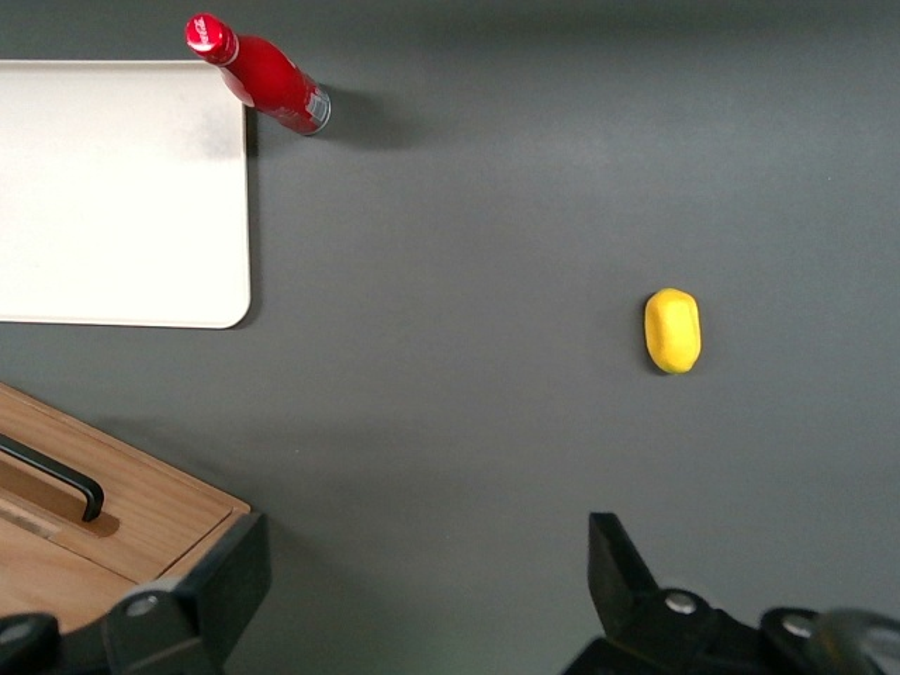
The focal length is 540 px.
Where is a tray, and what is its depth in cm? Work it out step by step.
Location: (123, 153)
Edges: (125, 62), (125, 324)
Size in the image = 324 − 62 = 262 px
Actual size ≈ 26.5 cm
Depth = focal length × actual size ÷ size in the image = 540 × 26.5 ÷ 262 = 54.6 cm
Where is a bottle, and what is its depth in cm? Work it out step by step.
Location: (260, 76)
Edges: (237, 95), (278, 49)
Size in the image = √((278 − 237)² + (95 − 49)²) = 62 px
Actual size ≈ 5.0 cm
Depth = focal length × actual size ÷ size in the image = 540 × 5.0 ÷ 62 = 43.5 cm
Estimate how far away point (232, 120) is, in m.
0.54
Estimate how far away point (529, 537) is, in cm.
58.3
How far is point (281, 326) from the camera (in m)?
0.57
